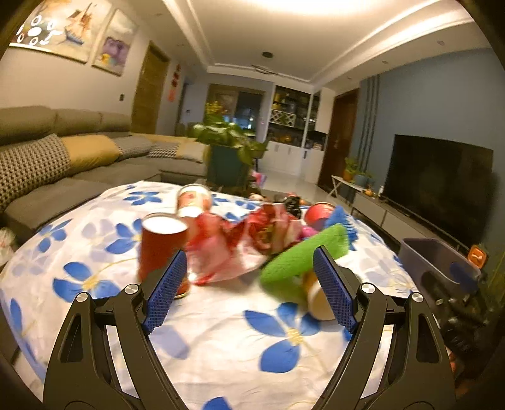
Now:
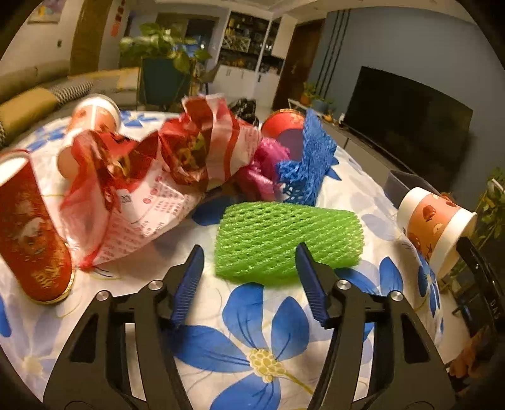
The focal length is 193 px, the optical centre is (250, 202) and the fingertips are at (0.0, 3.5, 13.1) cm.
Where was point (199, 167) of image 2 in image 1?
[269, 242]
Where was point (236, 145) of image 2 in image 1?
[288, 231]
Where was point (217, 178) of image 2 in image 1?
[277, 248]
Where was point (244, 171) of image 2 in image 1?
[291, 244]
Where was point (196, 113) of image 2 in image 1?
[268, 211]
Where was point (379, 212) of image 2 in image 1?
[380, 269]
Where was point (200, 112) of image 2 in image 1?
[270, 211]
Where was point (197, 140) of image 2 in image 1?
[269, 227]
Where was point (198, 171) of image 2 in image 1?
[268, 244]
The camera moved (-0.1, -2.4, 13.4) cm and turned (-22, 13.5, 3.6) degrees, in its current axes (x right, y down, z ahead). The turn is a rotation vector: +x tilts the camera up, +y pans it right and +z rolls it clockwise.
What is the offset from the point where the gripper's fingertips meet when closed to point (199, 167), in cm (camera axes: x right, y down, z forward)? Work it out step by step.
In image 1: (269, 242)
Lens distortion: too large to triangulate
Depth ≈ 14.2 cm
Right of the camera = (x − centre x) × depth ÷ focal length = (199 − 250) × 14.2 ÷ 193 = -3.8 cm
Down from the camera = (y − centre y) × depth ÷ focal length = (167 − 202) × 14.2 ÷ 193 = -2.6 cm
From the fingertips = (right, down, depth) − fingertips = (-3.8, -2.6, 14.2) − (0.0, 3.5, 13.1) = (-3.8, -6.1, 1.1) cm
Between the fingers? no
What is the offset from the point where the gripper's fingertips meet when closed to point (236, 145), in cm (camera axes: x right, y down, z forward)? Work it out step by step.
In image 1: (288, 231)
Lens distortion: too large to triangulate
Depth ≈ 15.2 cm
Right of the camera = (x − centre x) × depth ÷ focal length = (236 − 250) × 15.2 ÷ 193 = -1.1 cm
Down from the camera = (y − centre y) × depth ÷ focal length = (145 − 202) × 15.2 ÷ 193 = -4.5 cm
From the fingertips = (right, down, depth) − fingertips = (-1.1, -4.5, 15.2) − (0.0, 3.5, 13.1) = (-1.1, -8.0, 2.1) cm
Between the fingers? no
